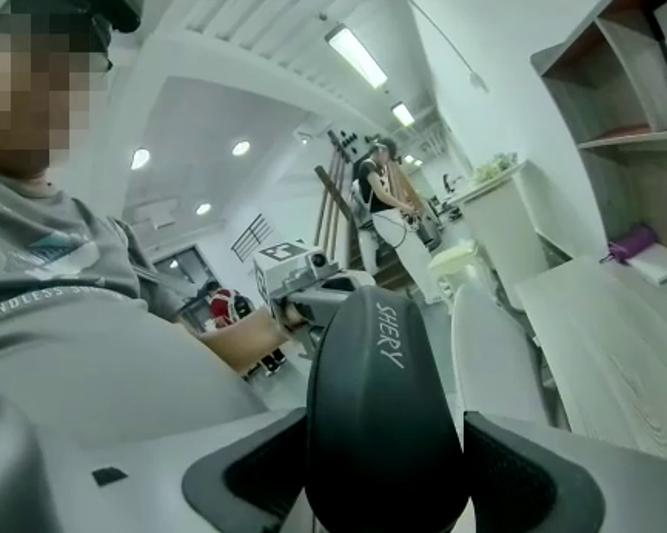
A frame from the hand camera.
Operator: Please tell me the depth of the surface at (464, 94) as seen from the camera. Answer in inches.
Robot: about 63.0 inches
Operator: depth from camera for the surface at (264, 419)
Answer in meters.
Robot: about 0.085 meters
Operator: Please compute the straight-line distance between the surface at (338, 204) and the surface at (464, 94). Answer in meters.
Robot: about 3.291 meters
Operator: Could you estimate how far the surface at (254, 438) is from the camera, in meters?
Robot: about 0.070 meters
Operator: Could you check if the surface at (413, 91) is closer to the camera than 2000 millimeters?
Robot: no
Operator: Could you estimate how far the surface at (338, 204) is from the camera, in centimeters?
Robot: about 474.0 centimeters
